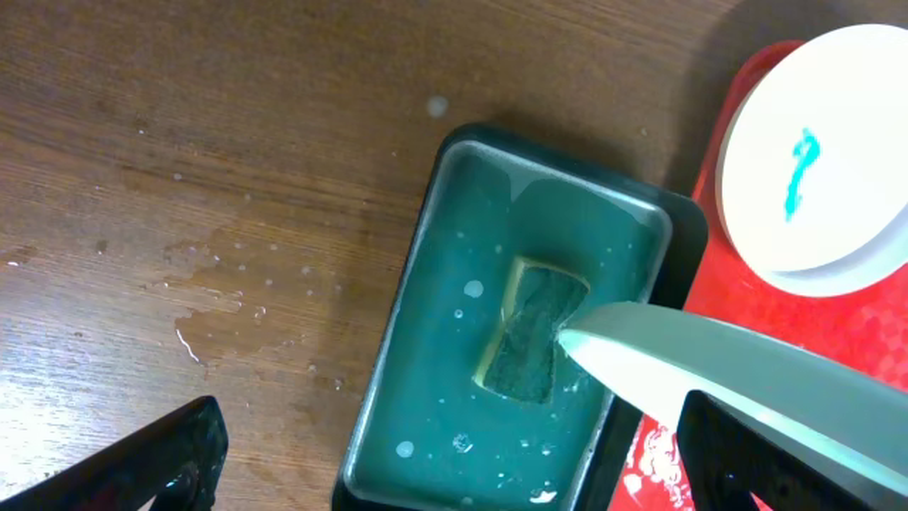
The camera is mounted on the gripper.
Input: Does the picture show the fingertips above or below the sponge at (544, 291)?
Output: below
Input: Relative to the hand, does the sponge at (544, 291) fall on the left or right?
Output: right
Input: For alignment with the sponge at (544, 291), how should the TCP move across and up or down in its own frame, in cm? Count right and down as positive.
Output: [6.0, 8.8]
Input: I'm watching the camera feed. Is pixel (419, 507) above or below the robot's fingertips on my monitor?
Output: below
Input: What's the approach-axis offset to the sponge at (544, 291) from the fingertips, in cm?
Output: 20.2
